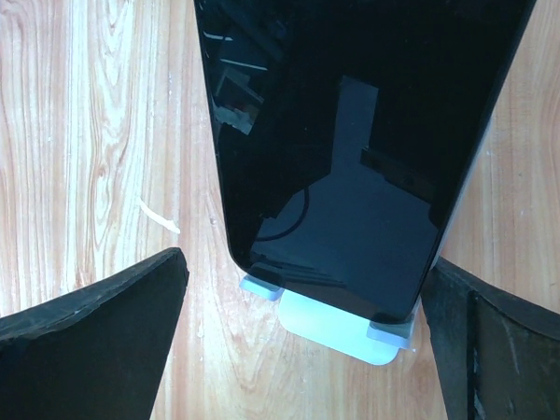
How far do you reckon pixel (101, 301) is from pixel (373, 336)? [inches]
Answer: Around 3.7 in, point to point.
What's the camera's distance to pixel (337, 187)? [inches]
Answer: Roughly 4.2 in from the viewpoint.
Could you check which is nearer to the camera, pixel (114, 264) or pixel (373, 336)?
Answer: Pixel (373, 336), I think.
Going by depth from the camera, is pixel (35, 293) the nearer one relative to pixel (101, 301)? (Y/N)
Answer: N
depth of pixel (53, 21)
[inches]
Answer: The depth is 10.2 in.
